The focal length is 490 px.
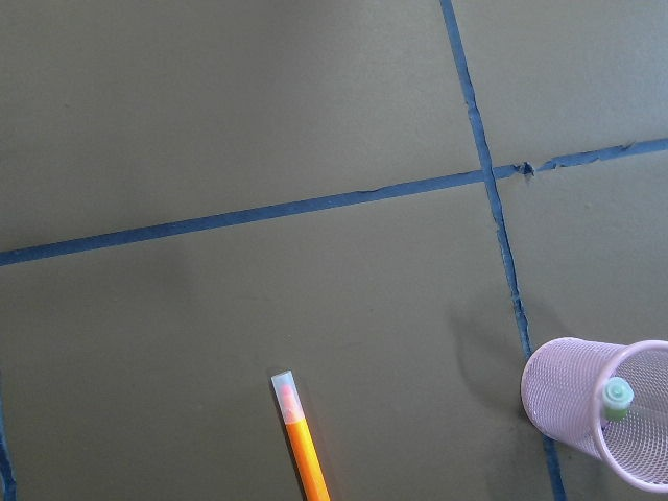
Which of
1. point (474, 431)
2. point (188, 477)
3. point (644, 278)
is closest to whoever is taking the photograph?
point (188, 477)

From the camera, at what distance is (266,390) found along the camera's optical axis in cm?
37.0

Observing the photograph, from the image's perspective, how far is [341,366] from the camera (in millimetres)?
377

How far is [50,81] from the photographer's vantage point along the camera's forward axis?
1.246ft

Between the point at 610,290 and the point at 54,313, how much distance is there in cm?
44.1

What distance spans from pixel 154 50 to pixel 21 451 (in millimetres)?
320

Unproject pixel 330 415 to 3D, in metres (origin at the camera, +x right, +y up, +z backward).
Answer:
(-0.003, -0.125, -0.372)

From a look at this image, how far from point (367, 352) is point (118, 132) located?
261 millimetres

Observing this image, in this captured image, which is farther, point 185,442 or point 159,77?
point 159,77

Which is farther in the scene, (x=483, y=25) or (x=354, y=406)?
(x=483, y=25)

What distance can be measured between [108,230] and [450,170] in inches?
10.88

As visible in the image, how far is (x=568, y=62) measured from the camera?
1.396ft

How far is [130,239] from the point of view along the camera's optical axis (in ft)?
1.22

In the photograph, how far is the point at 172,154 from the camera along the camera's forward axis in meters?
0.38

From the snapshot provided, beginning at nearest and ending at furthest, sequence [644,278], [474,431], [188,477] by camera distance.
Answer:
[188,477], [474,431], [644,278]

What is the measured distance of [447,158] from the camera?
0.41 m

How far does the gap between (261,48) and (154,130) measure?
0.361 feet

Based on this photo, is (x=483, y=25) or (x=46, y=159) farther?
(x=483, y=25)

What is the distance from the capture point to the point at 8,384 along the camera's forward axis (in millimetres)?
353

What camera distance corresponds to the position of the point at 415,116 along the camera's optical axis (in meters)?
0.41

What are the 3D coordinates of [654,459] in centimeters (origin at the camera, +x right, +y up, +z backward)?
(21.3, -13.7, -32.0)

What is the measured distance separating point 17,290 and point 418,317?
305 millimetres

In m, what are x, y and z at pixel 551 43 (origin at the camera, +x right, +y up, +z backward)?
(0.191, 0.185, -0.426)
